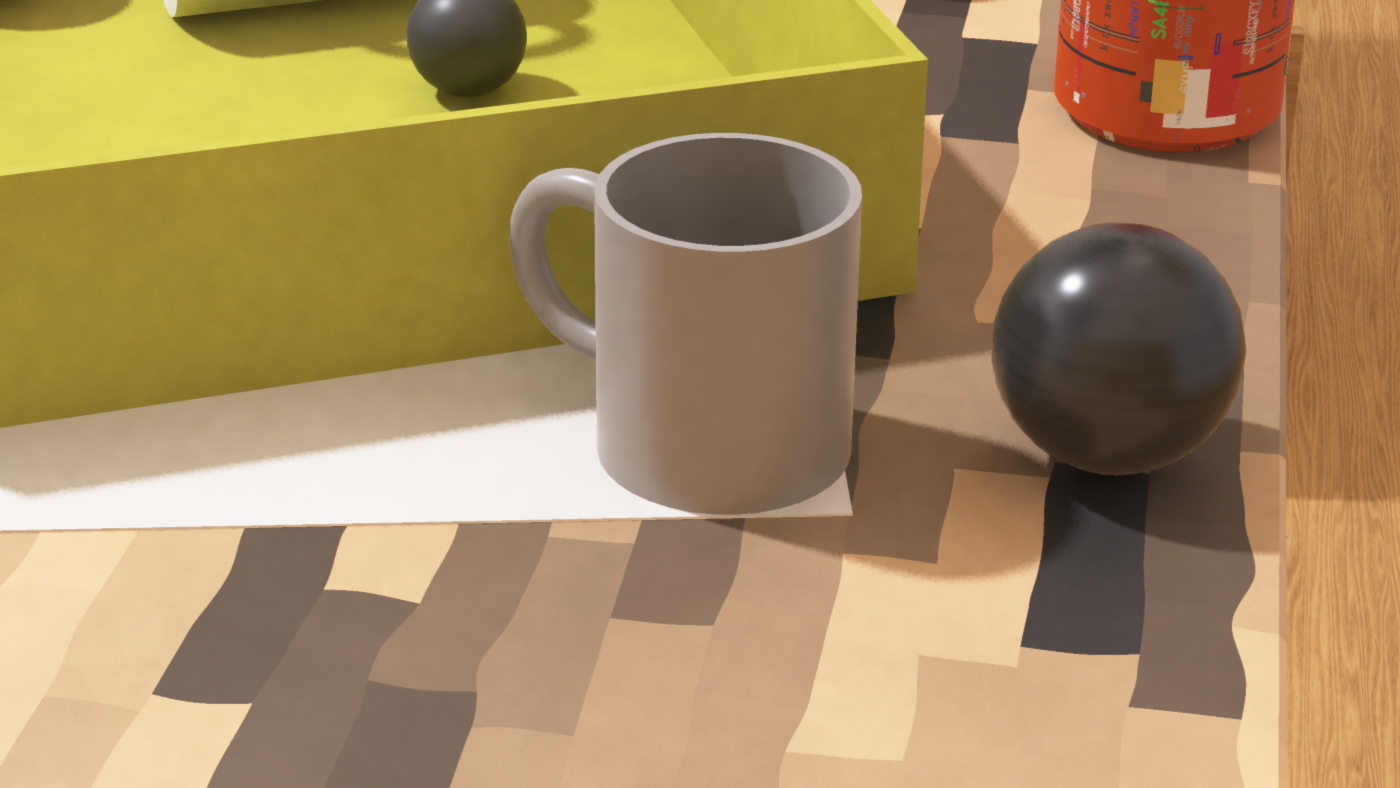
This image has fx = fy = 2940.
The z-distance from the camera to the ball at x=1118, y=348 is 29 inches.
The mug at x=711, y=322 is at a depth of 29 inches.
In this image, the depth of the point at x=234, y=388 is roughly 32 inches.
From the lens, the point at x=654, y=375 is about 30 inches away.
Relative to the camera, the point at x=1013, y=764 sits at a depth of 27 inches.
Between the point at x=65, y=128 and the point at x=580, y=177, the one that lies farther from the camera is the point at x=65, y=128.
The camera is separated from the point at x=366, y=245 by 32 inches.
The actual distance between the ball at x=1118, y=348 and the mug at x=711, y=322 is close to 4 inches.
